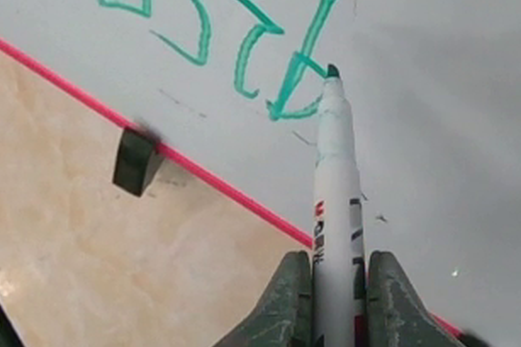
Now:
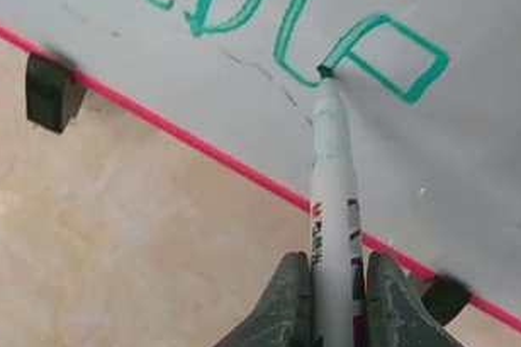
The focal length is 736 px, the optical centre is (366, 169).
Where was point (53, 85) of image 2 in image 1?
[140, 155]
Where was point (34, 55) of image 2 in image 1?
[128, 129]
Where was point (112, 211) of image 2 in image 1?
[179, 273]
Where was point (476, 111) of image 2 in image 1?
[510, 183]
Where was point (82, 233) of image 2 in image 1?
[151, 293]
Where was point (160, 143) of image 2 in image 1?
[225, 213]
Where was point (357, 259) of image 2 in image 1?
on the gripper
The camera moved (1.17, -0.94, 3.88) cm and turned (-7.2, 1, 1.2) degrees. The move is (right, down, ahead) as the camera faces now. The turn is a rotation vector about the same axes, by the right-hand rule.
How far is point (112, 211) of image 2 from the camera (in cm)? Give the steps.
In image 1: (179, 273)
Lens distortion: small
With the camera's turn undone = (179, 273) rotated by (7.2, -1, -1.2) degrees = (168, 184)
Disparity in x = 168 - 112 = 56 px
Pixels from centre = 168 - 366 = -198 px
Depth = (focal length * move right - pixels from centre * move ahead) / disparity = (736 * 1.17 - (-198) * 3.88) / 56 = (861.12 - (-768.24)) / 56 = 1629.36 / 56 = 29.1 cm
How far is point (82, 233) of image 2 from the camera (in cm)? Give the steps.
In image 1: (151, 293)
Lens distortion: small
With the camera's turn undone = (151, 293) rotated by (7.2, -1, -1.2) degrees = (142, 204)
Disparity in x = 142 - 82 = 60 px
Pixels from centre = 142 - 366 = -224 px
Depth = (focal length * move right - pixels from centre * move ahead) / disparity = (736 * 1.17 - (-224) * 3.88) / 60 = (861.12 - (-869.12)) / 60 = 1730.24 / 60 = 28.8 cm
